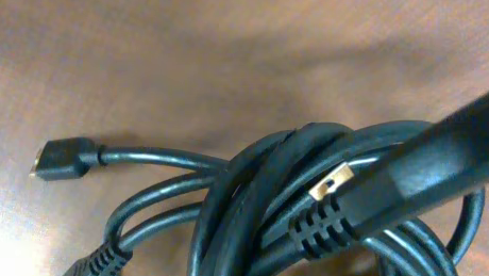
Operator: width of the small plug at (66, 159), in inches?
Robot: 0.6
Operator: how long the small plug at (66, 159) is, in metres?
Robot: 0.026
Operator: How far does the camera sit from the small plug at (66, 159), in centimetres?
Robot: 13.6
